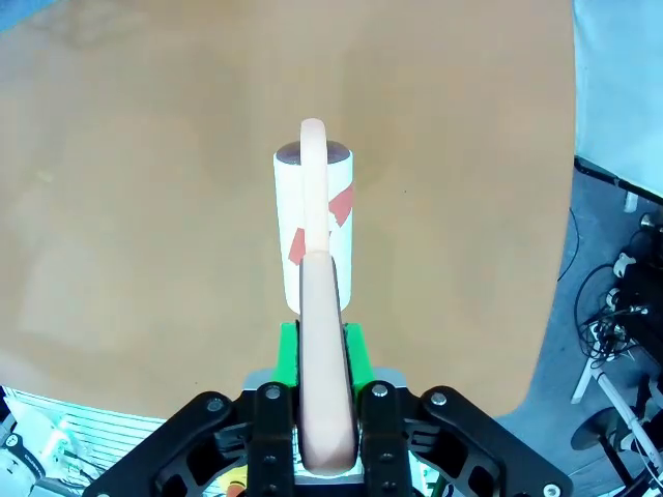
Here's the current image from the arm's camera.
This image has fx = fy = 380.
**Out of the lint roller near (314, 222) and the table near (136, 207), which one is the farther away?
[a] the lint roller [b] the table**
b

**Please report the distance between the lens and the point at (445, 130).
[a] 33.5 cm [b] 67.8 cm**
a

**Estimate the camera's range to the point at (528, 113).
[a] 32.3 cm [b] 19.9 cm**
a

